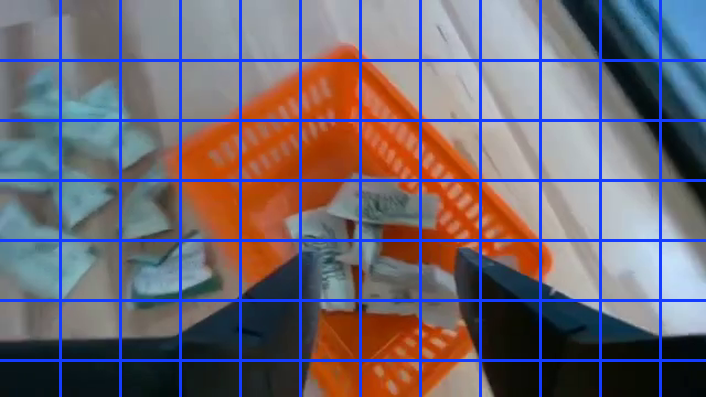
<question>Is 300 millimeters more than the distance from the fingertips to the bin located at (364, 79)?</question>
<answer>Yep.</answer>
